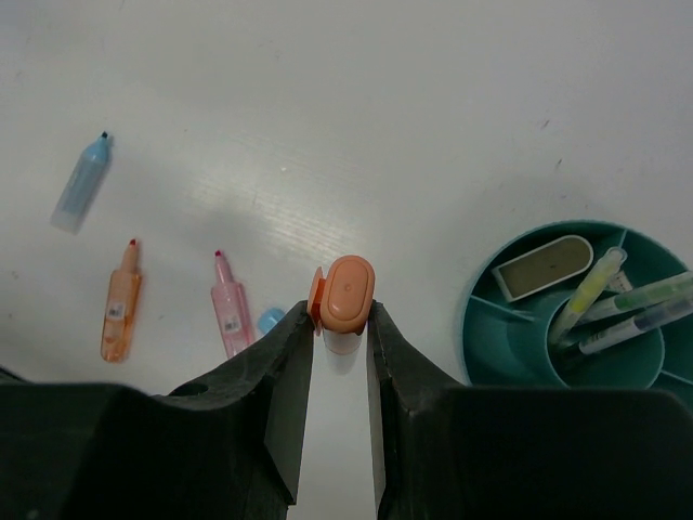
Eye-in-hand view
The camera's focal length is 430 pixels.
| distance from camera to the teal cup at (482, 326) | 33.3cm |
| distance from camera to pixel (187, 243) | 39.5cm |
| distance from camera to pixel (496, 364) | 32.4cm |
